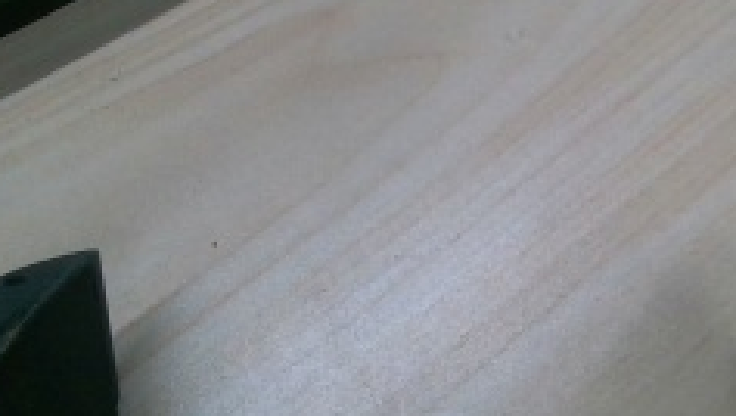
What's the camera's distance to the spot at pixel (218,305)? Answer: ~12 centimetres
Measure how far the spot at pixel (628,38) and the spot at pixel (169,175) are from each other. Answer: ~11 centimetres
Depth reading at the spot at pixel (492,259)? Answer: ~13 centimetres
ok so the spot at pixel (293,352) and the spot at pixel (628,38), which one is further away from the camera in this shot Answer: the spot at pixel (628,38)
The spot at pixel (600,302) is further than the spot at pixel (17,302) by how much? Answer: ~5 centimetres
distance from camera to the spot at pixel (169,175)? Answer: ~13 centimetres
